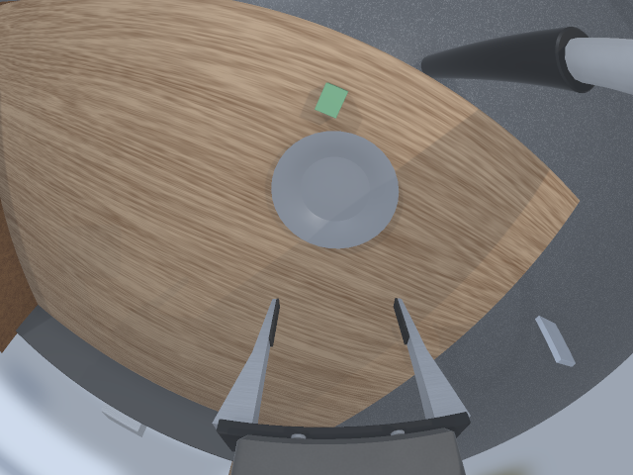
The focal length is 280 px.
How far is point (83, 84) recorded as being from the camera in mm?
285

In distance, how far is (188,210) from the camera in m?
0.390

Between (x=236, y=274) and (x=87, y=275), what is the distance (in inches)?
18.05

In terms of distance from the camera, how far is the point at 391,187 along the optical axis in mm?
319

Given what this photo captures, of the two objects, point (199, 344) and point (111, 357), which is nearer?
point (199, 344)

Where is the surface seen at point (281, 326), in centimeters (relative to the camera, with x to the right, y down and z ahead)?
(-6.6, 16.8, 50.3)

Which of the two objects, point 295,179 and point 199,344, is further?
point 199,344

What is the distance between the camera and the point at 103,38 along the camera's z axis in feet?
0.808

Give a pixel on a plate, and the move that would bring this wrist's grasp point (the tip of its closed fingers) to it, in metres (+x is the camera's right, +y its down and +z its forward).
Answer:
[334, 189], offset (0.011, -0.099, 0.184)

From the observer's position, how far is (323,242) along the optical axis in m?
0.371

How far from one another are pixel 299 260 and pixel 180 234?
0.659ft

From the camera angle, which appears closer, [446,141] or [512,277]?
[446,141]

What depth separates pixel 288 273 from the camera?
0.430 m

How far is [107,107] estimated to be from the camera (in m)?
0.307

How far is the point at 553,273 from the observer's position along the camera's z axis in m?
1.182

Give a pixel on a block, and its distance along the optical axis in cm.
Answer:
(331, 100), 26.1 cm

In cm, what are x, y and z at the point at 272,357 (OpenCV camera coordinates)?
(-9.8, 26.7, 56.9)

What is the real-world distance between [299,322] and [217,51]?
448 millimetres

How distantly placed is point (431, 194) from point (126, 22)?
1.612 feet
